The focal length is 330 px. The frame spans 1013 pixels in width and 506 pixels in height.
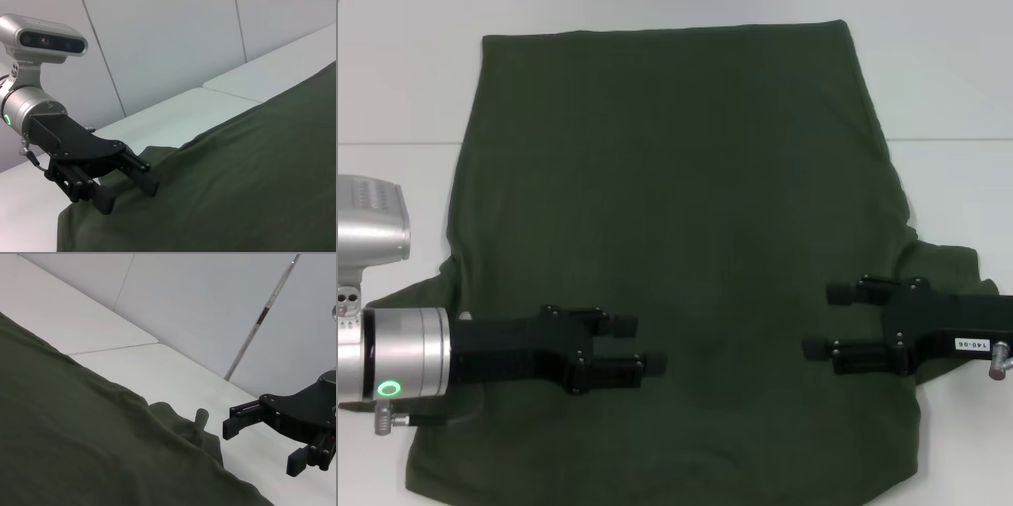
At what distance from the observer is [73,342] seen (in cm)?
63.9

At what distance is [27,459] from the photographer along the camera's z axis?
324mm

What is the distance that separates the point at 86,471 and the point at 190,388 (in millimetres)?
389

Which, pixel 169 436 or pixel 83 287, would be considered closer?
pixel 169 436

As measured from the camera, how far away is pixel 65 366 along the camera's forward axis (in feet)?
1.716

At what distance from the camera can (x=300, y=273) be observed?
2.501 feet

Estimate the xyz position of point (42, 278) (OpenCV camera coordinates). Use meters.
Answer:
(-0.352, -0.285, 0.948)

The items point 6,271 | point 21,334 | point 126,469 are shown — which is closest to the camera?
point 126,469

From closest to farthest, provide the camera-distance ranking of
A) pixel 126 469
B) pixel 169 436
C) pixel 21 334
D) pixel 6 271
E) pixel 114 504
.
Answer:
pixel 114 504 → pixel 126 469 → pixel 169 436 → pixel 21 334 → pixel 6 271

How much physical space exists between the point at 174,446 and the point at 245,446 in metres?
0.186

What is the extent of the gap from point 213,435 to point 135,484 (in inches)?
8.39

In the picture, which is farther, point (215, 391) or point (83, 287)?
point (83, 287)

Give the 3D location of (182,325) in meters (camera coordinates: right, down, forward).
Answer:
(0.039, -0.147, 0.907)

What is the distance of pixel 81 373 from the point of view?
524 millimetres

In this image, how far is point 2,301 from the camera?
0.657 metres

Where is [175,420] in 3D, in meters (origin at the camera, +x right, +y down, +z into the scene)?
(0.011, 0.065, 0.532)

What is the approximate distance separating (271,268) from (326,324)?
17.9cm

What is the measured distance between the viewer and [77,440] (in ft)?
1.255

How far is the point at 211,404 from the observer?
0.676 m

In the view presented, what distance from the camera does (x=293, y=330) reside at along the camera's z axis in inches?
30.94

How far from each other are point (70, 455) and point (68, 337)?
348mm

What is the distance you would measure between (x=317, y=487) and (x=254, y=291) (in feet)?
1.544

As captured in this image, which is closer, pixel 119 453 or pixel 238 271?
pixel 119 453
